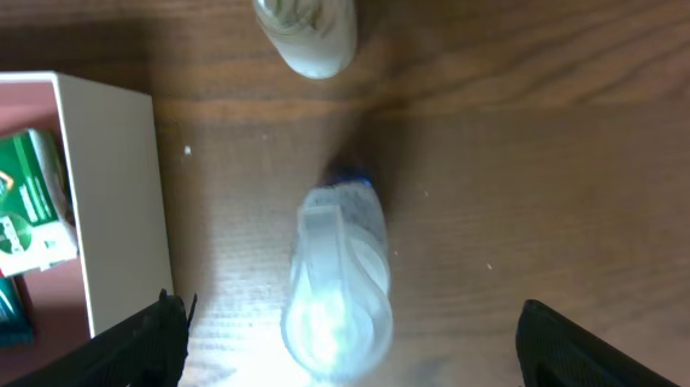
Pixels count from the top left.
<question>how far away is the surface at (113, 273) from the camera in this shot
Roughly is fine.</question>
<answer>Maybe 22cm.</answer>
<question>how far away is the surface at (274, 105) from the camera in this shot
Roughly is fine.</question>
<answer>Maybe 27cm.</answer>
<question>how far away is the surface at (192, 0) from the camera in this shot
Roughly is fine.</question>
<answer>Maybe 27cm.</answer>
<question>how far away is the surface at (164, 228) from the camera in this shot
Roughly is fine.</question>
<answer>Maybe 28cm.</answer>
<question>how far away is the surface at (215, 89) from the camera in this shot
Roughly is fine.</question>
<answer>Maybe 27cm.</answer>
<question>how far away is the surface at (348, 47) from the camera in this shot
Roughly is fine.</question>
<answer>Maybe 22cm.</answer>
